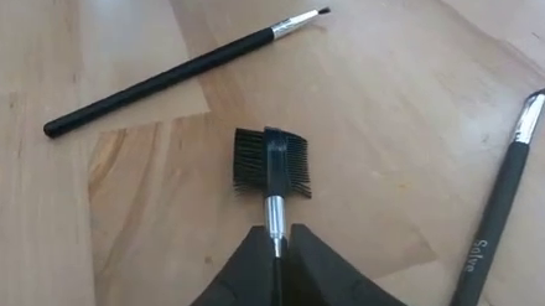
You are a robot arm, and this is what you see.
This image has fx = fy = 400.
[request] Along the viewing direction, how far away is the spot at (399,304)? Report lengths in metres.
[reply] ~0.068m
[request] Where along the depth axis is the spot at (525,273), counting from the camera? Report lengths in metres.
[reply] ~0.140m
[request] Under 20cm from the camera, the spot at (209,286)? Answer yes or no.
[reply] yes
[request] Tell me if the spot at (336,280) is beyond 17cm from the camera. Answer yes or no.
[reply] no
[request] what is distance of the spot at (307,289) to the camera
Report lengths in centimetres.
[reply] ~7.5cm
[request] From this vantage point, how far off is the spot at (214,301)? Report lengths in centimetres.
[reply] ~6.4cm
